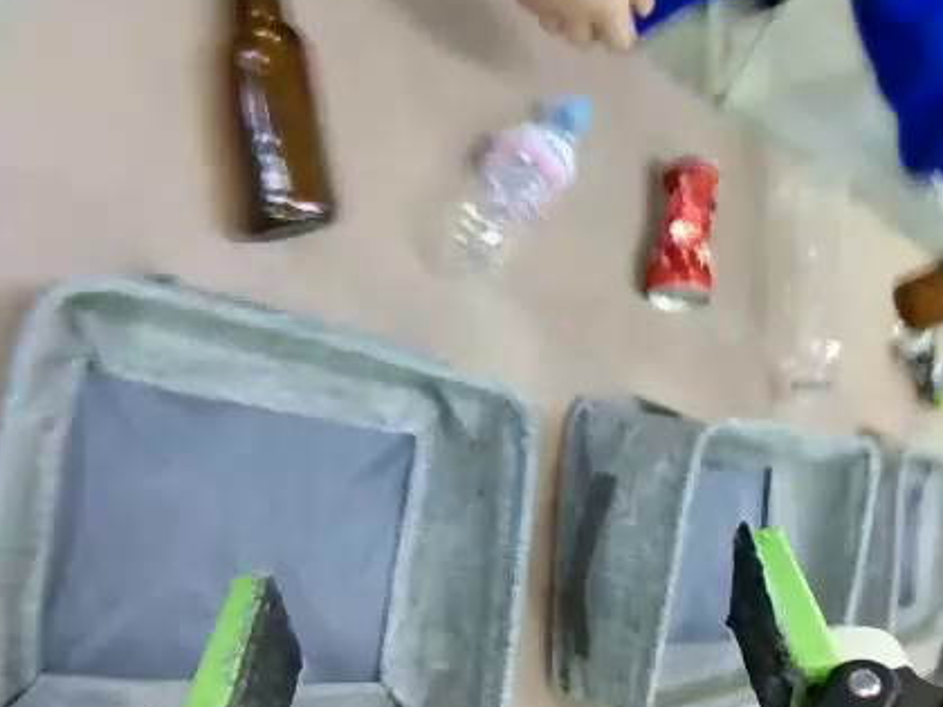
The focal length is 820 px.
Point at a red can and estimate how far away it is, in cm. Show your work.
Position in the image: (681, 227)
Opposite edges: (677, 311), (685, 161)
Span in pixels = √((685 − 677)² + (311 − 161)²) = 150 px
True span ≈ 12.4 cm
Distance from the camera = focal length × true span ÷ span in pixels = 820 × 12.4 ÷ 150 = 67.8 cm
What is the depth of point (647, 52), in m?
2.244
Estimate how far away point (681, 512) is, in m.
0.480
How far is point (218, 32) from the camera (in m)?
0.449
